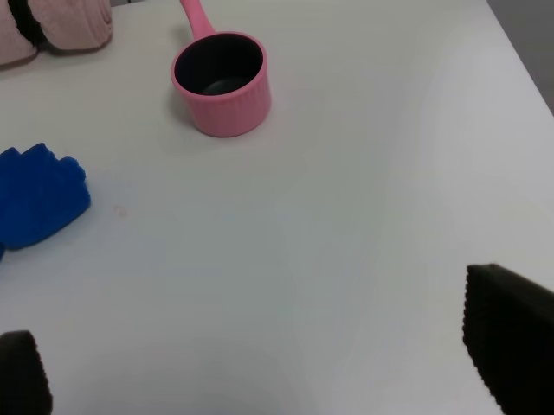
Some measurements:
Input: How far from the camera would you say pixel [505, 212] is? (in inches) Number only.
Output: 15.2
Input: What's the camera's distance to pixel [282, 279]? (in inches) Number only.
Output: 14.3
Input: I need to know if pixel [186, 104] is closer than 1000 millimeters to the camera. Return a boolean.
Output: true
